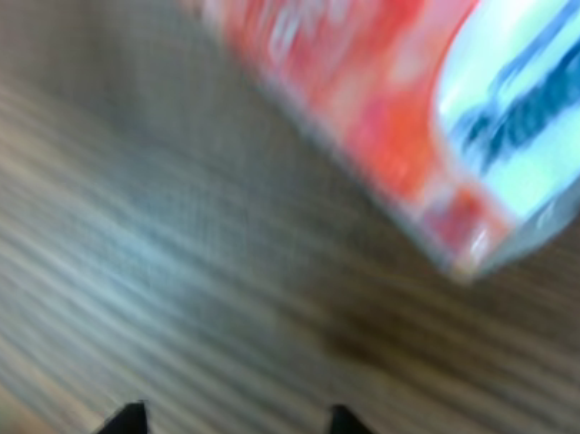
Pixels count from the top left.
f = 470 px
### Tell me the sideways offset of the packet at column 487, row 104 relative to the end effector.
3.0 cm right

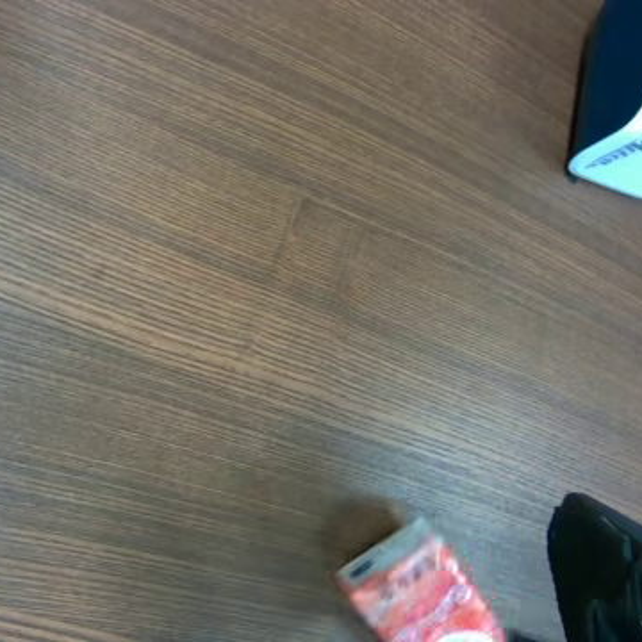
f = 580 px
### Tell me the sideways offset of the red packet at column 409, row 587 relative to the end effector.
6.7 cm right

